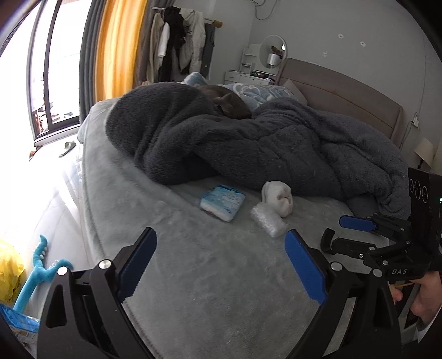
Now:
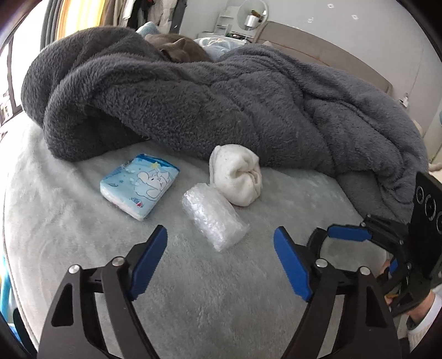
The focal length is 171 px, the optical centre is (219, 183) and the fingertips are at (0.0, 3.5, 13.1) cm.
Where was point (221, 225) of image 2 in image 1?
[274, 222]
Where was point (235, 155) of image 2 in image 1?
[279, 186]
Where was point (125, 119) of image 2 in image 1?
[215, 162]
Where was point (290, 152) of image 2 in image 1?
[310, 185]
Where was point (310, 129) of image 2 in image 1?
[324, 167]
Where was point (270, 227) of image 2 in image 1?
[299, 229]
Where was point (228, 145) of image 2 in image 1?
[273, 181]
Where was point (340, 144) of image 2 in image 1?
[345, 176]
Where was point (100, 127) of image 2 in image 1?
[189, 164]
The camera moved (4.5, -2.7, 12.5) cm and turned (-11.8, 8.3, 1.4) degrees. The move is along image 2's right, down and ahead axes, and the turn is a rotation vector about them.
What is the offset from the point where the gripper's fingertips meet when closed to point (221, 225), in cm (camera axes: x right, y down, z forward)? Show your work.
Same point in image 1: (274, 222)
Lens distortion: too large to triangulate
Depth: about 13.6 cm
Right of the camera: about 0.2 cm
Down from the camera: about 3.5 cm
From the fingertips = (right, down, depth) - fingertips = (0.2, 3.5, 13.6) - (0.0, 3.5, 13.1) = (0.2, 0.0, 0.5) cm
Between the fingers? maybe
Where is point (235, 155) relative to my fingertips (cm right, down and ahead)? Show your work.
Same point in image 1: (279, 186)
Lens distortion: too large to triangulate
Depth: about 16.8 cm
Right of the camera = (x - centre x) * depth / focal length = (235 - 219) * 16.8 / 171 = 1.6 cm
Down from the camera = (y - centre y) * depth / focal length = (155 - 183) * 16.8 / 171 = -2.8 cm
From the fingertips = (right, down, depth) - fingertips = (1.6, -2.8, 16.8) - (0.0, 3.5, 13.1) = (1.6, -6.3, 3.7) cm
Between the fingers? no
